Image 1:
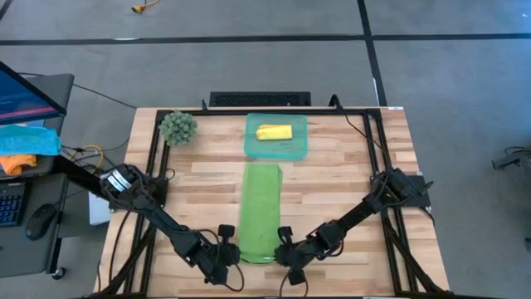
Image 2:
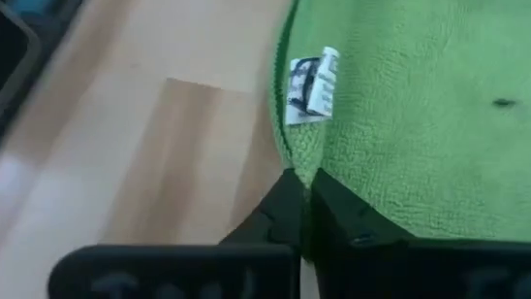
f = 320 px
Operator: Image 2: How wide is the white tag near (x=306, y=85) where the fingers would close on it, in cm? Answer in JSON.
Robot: {"answer_cm": 1.7}
